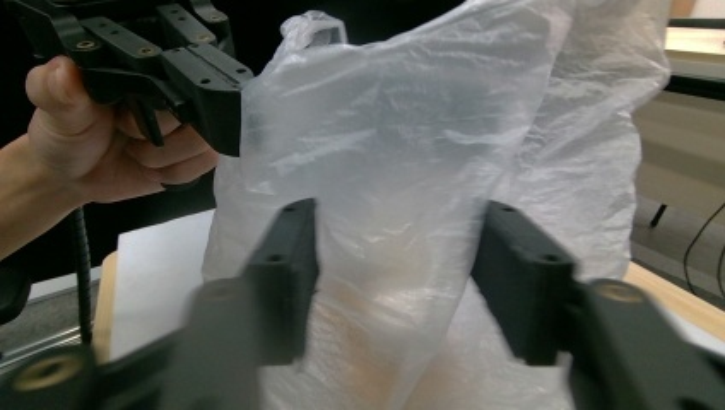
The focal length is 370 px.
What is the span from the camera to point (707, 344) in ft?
1.09

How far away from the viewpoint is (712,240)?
1481 mm

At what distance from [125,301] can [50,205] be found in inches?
9.33

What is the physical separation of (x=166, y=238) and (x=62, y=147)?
1.217ft

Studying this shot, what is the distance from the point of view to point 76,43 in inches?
5.15

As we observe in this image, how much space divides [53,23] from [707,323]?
53.2cm

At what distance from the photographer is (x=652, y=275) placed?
43.0 centimetres

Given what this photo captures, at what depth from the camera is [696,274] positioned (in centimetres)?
134.5

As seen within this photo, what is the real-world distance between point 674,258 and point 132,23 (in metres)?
1.86

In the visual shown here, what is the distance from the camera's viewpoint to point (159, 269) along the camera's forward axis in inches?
18.35

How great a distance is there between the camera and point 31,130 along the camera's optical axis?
0.18 m

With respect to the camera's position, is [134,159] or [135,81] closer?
[135,81]

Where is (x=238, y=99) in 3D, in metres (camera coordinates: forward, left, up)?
(0.111, 0.037, 0.031)

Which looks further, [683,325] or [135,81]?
[683,325]

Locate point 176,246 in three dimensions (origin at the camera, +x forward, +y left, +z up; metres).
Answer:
(0.505, 0.252, -0.058)

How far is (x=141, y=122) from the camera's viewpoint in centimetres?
16.0

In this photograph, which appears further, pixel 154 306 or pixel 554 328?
pixel 154 306

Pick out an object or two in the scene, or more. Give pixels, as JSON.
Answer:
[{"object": "bag", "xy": [411, 154]}]
